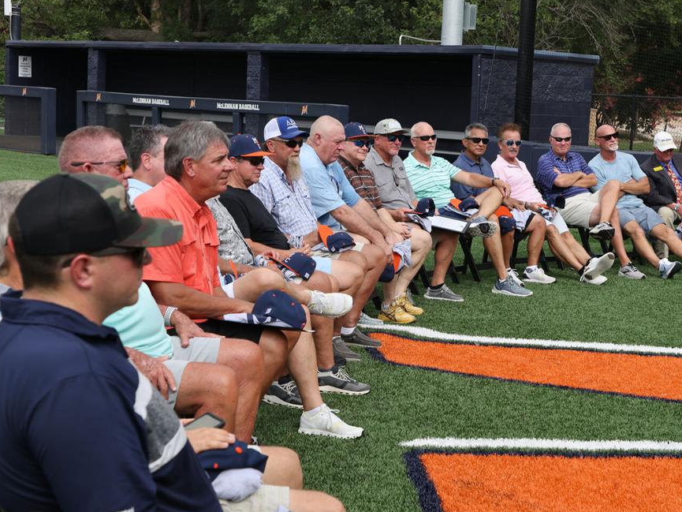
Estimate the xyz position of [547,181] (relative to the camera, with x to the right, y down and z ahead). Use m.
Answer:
(2.09, -0.75, 10.48)

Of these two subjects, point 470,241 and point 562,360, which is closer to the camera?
point 562,360

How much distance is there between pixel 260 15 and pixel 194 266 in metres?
32.5

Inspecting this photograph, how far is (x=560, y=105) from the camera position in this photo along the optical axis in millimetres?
16012

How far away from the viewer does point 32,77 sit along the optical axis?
26.4m

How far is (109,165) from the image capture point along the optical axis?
4.42 m

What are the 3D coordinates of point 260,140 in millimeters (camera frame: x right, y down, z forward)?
(-1225, -1770, 16014)

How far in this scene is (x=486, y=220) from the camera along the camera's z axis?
8.92m

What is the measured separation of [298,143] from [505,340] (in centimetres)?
201

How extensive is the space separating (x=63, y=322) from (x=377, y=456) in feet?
9.53

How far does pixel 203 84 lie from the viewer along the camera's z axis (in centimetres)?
2352

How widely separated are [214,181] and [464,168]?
17.7 ft

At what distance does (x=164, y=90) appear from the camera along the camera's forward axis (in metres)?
24.2

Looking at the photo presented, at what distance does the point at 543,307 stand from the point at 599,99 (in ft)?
40.6

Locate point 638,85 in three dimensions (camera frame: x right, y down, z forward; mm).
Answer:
(10622, -6092, 36875)

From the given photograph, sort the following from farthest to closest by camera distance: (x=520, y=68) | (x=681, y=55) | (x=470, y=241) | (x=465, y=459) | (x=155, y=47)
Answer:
(x=681, y=55)
(x=155, y=47)
(x=520, y=68)
(x=470, y=241)
(x=465, y=459)

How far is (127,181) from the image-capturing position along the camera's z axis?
4839 mm

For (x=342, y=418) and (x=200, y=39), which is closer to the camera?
(x=342, y=418)

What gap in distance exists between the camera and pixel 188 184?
4.64 meters

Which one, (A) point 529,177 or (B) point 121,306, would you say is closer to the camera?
(B) point 121,306

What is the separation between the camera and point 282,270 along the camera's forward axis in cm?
604

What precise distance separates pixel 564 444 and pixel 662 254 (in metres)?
6.13

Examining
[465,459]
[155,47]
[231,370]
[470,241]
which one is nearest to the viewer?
[231,370]
